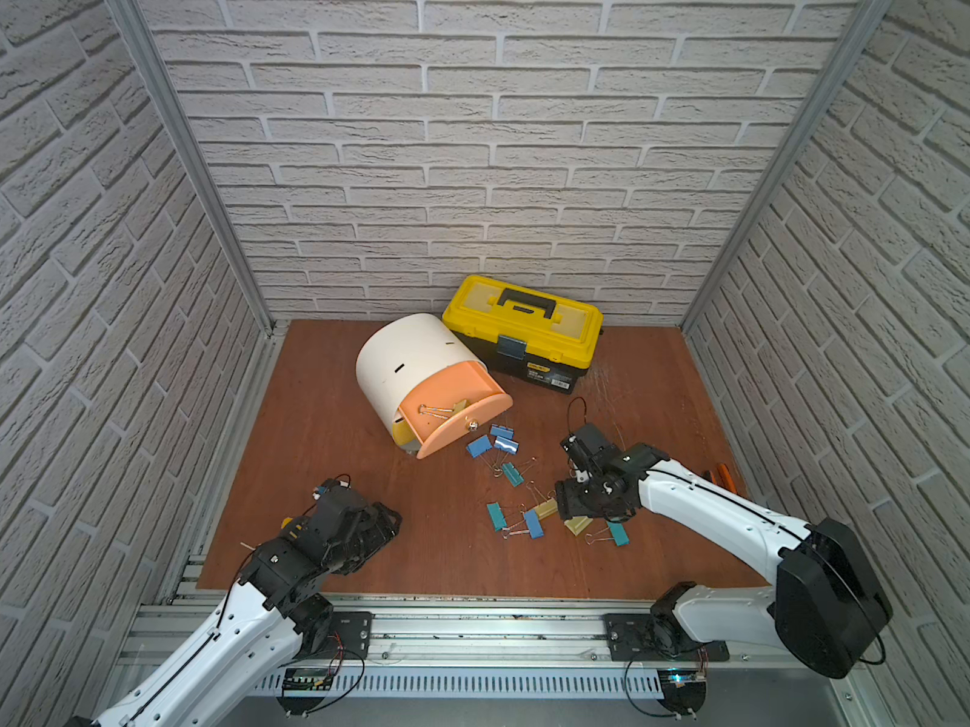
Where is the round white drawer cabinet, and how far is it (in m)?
(401, 350), 0.896 m
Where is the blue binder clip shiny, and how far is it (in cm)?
(508, 445), 97.9 cm
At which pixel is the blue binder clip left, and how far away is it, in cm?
(482, 444), 98.6 cm
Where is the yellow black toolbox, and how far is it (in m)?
(548, 342), 0.978 m
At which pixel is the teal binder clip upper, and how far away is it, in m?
(512, 473), 0.940 m
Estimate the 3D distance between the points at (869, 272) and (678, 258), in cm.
43.0
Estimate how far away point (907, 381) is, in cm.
65.0
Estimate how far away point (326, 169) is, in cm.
93.0
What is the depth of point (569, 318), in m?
1.017
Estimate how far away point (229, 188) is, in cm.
96.5
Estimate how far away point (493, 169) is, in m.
0.932
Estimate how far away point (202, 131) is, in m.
0.871
